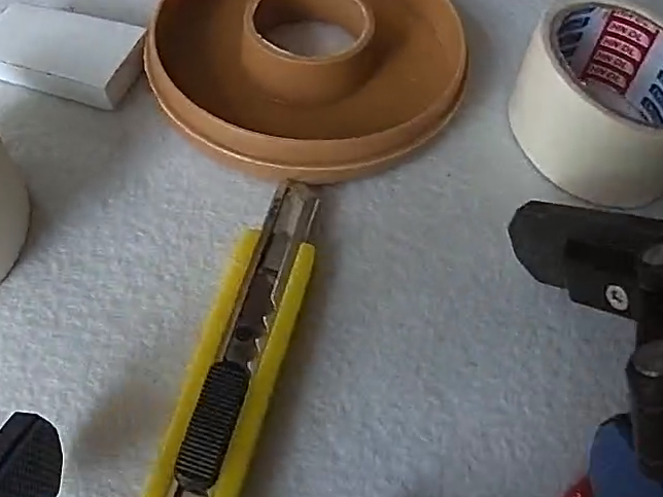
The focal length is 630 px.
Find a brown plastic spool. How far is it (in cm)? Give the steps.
Pixel: (267, 110)
Edge pixels: (146, 40), (466, 73)
Size in pixels = √((466 - 146)² + (73 - 40)²) = 322 px
Actual size ≈ 8.0 cm
Distance from the camera = focal length · actual size / size in pixels = 630 · 8.0 / 322 = 15.7 cm
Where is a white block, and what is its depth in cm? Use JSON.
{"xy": [67, 55], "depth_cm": 15.1}
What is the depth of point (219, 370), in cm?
11.7
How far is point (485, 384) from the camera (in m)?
0.126
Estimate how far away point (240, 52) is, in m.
0.157
